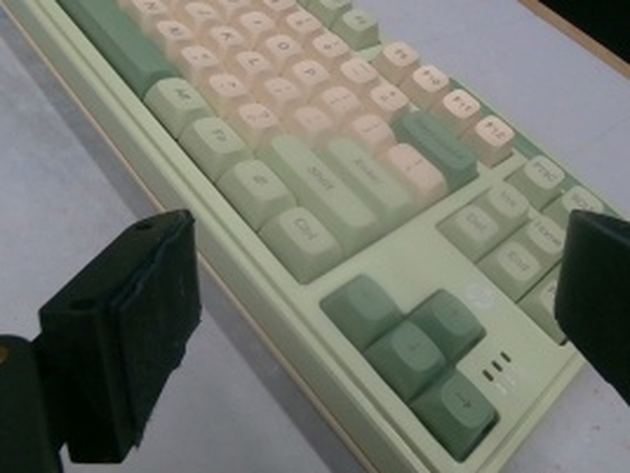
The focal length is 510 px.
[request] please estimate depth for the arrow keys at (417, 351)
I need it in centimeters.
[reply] 14.2
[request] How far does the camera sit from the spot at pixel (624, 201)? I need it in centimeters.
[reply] 27.9
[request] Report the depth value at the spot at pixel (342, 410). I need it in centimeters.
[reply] 14.3
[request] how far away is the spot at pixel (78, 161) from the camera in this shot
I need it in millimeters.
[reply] 189
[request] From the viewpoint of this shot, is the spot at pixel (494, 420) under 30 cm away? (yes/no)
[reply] yes
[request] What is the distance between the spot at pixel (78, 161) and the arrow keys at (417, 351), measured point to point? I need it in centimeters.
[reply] 13.7
